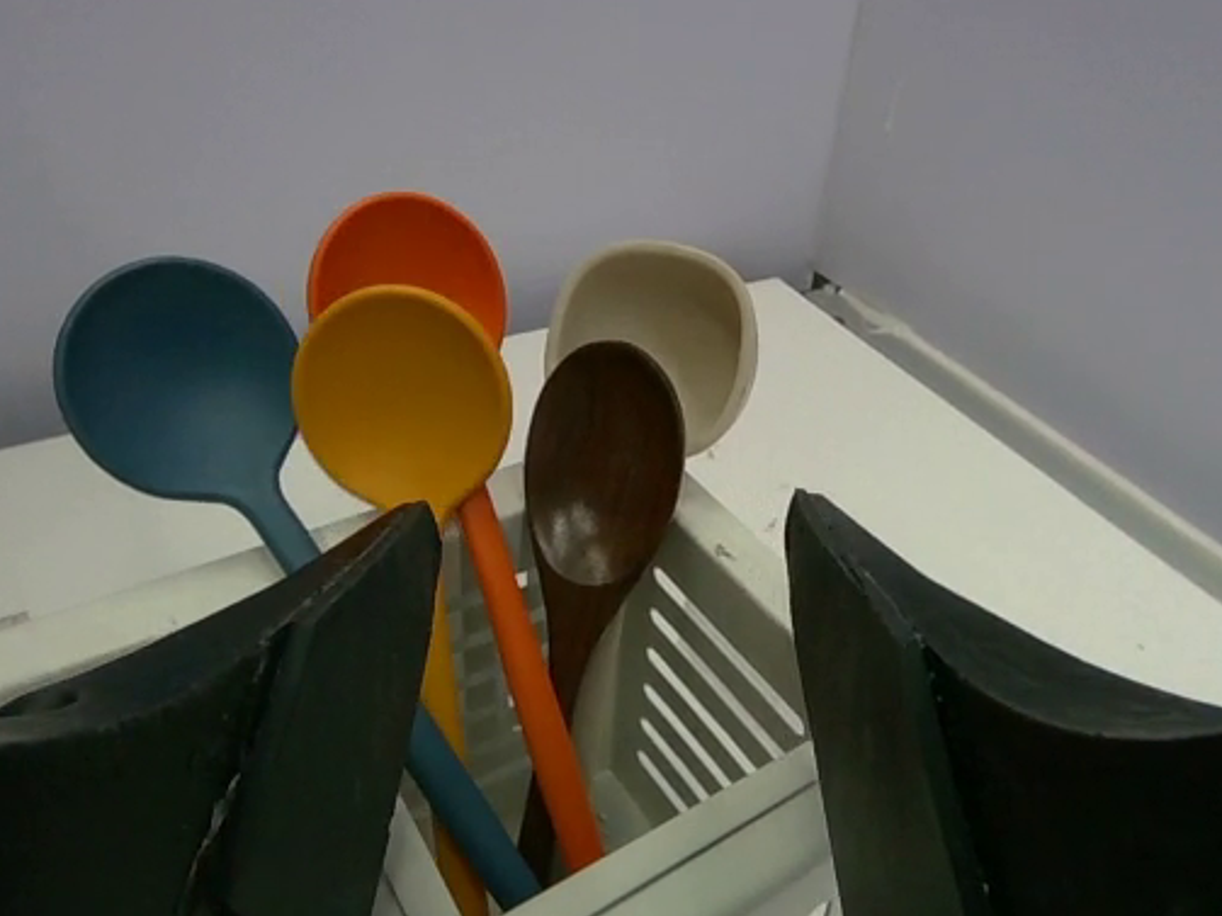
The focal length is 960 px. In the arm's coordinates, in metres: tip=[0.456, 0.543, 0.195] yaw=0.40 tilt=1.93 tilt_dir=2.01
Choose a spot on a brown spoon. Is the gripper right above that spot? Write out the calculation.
Brown spoon: pixel (603, 445)
Where the gripper would land: (586, 802)
Offset right in the image: about -0.003 m
Offset up in the image: about 0.040 m
Image right, in the arm's axes = (cos(yaw), sin(yaw)) = (cos(0.40), sin(0.40)) = (0.921, 0.389)
Image up, in the arm's axes = (-sin(yaw), cos(yaw)) = (-0.389, 0.921)
Move = offset right * image right + offset up * image up = -0.003 * (0.921, 0.389) + 0.040 * (-0.389, 0.921) = (-0.018, 0.036) m
New position = tip + move = (0.456, 0.543) + (-0.018, 0.036) = (0.438, 0.579) m
Distance to move = sqrt((-0.018)^2 + 0.036^2) = 0.040 m
Lined up (within 0.02 m)? 0.040 >= 0.02, so no
